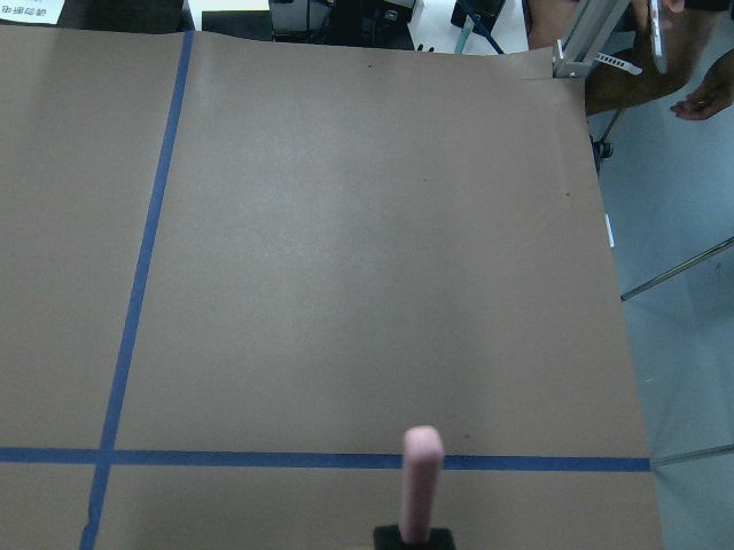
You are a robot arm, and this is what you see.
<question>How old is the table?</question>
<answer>Can't tell from the photo.</answer>
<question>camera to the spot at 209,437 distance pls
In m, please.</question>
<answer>0.385</answer>
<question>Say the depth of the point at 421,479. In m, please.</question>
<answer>0.140</answer>
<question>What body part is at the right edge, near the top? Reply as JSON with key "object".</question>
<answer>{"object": "hand"}</answer>
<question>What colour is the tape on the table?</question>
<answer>The tape is blue.</answer>
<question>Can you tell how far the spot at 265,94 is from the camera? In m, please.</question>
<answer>0.511</answer>
